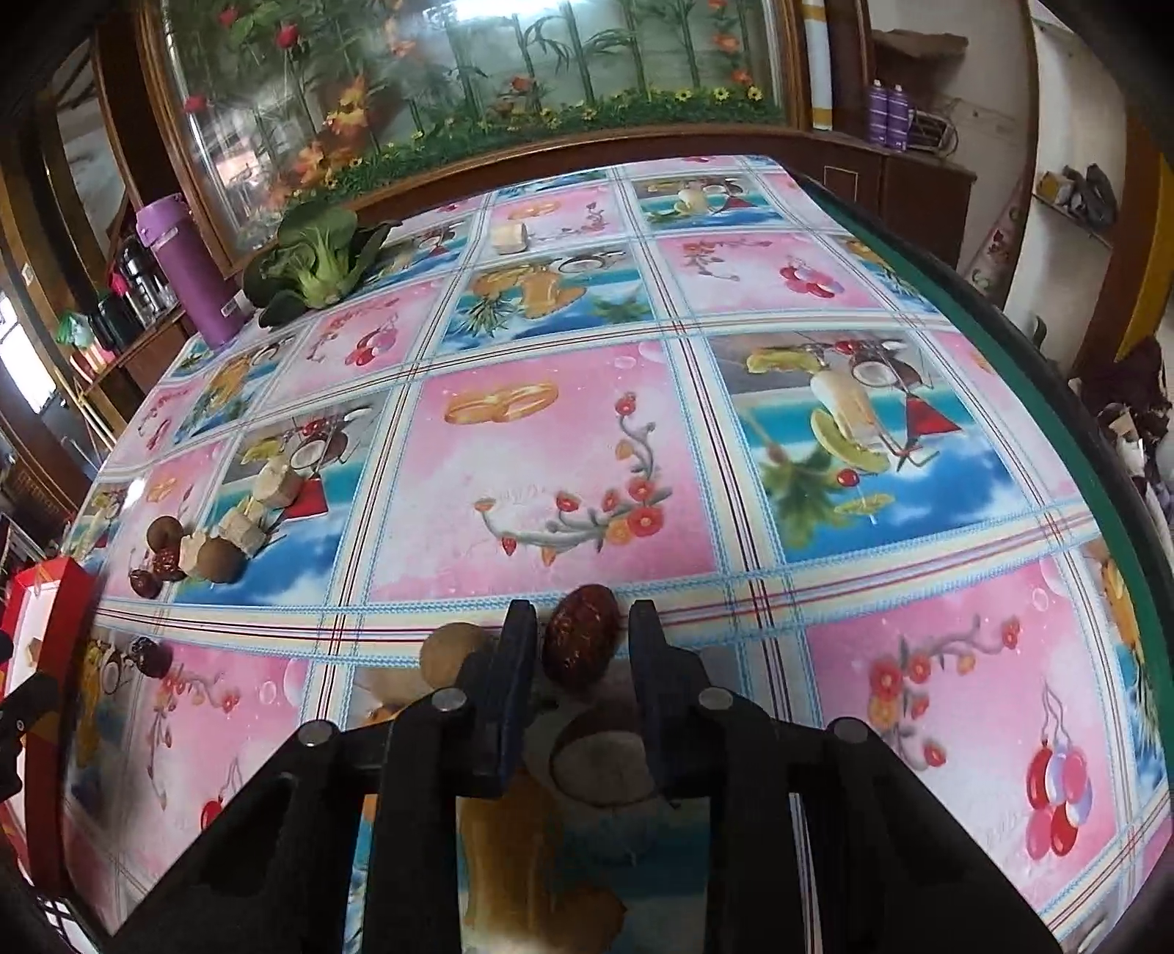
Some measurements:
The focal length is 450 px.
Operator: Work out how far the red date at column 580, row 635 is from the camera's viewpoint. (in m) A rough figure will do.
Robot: 0.12 m
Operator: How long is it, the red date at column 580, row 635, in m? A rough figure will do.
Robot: 0.03 m
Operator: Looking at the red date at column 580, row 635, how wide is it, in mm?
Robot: 21 mm
